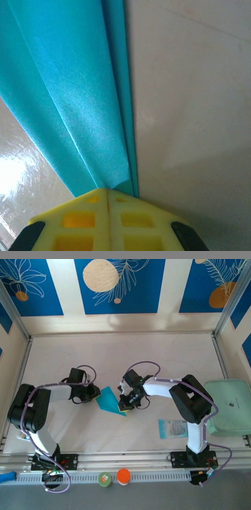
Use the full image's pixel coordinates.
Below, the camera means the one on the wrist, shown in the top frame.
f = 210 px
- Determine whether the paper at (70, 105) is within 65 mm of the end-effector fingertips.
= yes
